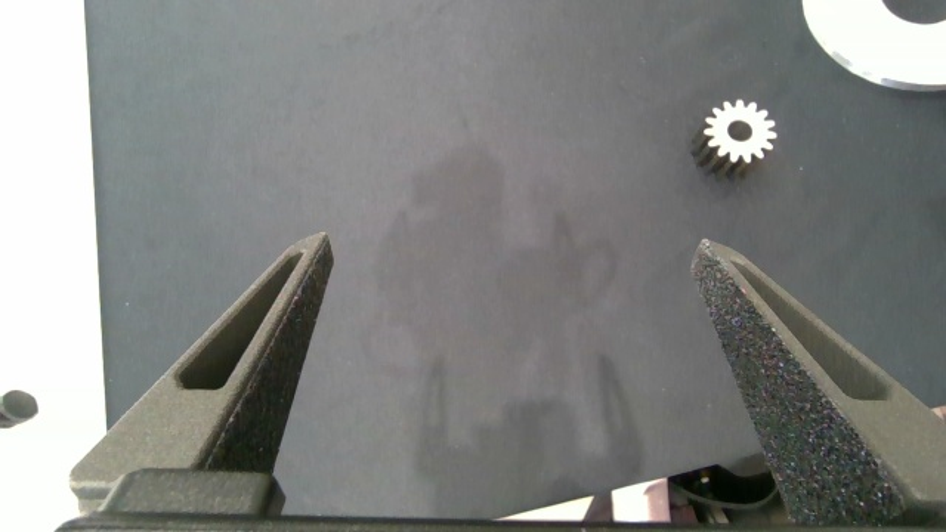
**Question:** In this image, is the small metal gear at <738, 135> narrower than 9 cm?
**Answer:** Yes

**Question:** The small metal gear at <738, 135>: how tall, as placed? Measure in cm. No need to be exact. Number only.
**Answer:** 3

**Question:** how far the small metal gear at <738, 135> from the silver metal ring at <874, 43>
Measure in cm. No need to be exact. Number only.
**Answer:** 12

